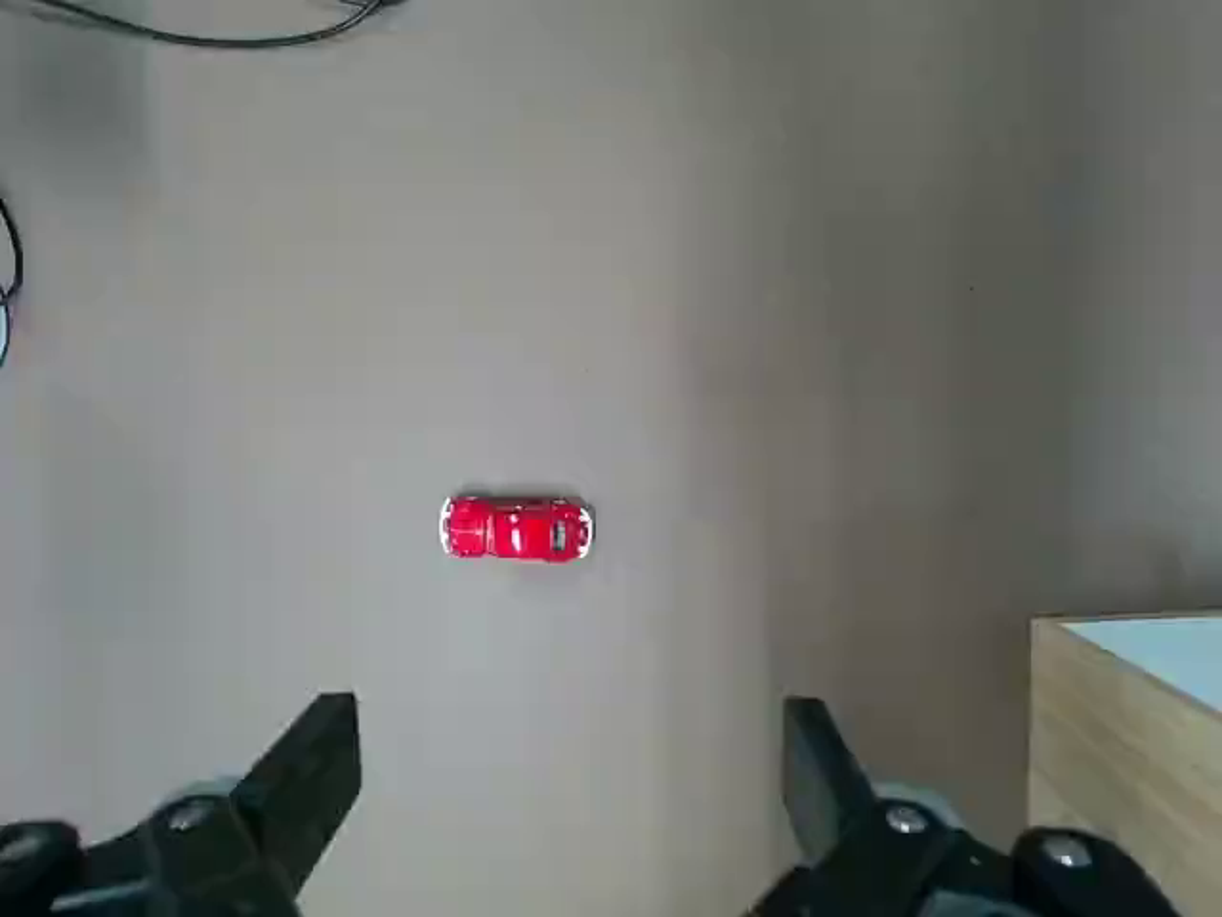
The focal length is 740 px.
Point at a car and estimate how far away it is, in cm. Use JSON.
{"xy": [516, 532], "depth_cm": 56.0}
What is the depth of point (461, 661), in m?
0.601
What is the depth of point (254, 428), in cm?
57.8
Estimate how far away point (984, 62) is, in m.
0.536
